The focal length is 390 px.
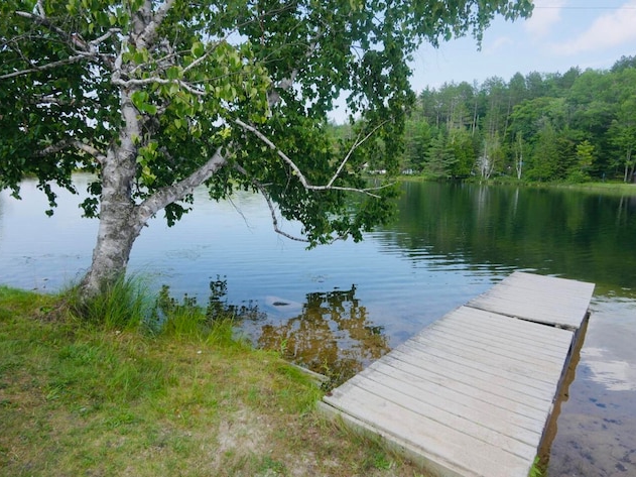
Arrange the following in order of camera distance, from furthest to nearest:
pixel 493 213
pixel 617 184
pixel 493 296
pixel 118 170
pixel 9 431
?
1. pixel 617 184
2. pixel 493 213
3. pixel 493 296
4. pixel 118 170
5. pixel 9 431

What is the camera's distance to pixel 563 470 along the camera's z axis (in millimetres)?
4723

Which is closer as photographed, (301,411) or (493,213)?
(301,411)

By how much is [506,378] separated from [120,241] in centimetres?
594

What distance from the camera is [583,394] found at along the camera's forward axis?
21.7ft

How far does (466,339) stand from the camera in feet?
21.7

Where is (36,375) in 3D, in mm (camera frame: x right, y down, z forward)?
(-3198, 1559, 4409)

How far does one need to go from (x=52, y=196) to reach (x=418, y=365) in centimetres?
751

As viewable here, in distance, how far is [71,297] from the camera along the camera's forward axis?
20.0 ft

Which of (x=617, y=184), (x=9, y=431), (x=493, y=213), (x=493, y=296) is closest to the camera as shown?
(x=9, y=431)

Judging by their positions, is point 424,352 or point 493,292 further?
point 493,292

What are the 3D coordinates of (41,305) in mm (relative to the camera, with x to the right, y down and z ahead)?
(-4613, 1112, 6478)

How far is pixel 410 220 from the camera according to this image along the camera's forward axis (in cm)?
2685

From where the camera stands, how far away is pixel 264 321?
374 inches

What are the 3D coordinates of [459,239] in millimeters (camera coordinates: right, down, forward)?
(7503, 55, 20718)

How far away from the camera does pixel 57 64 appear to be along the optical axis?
5.13 m

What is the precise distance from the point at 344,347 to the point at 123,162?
212 inches

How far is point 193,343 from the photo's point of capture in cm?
600

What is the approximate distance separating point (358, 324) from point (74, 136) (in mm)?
7017

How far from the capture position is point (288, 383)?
5.05m

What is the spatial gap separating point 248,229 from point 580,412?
17.5 metres

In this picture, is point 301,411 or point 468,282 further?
point 468,282

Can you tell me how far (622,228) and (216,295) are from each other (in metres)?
26.9
